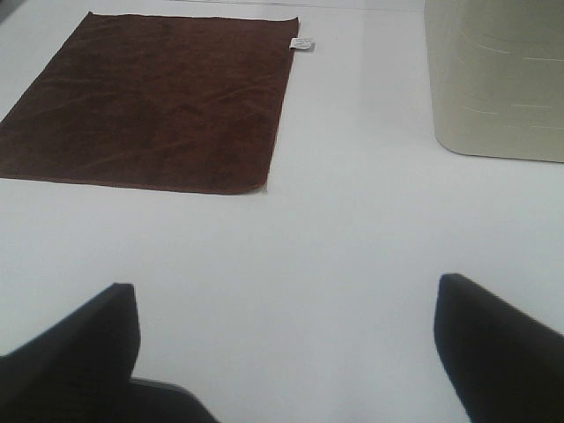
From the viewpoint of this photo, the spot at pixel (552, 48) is 36.7 cm away.
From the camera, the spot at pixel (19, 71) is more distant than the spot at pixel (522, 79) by 19.8 cm.
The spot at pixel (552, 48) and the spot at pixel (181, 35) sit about 47.0 cm from each other.
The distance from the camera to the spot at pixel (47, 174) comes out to 47.5 cm.
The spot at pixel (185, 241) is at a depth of 41.9 cm.
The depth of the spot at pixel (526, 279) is 38.5 cm.
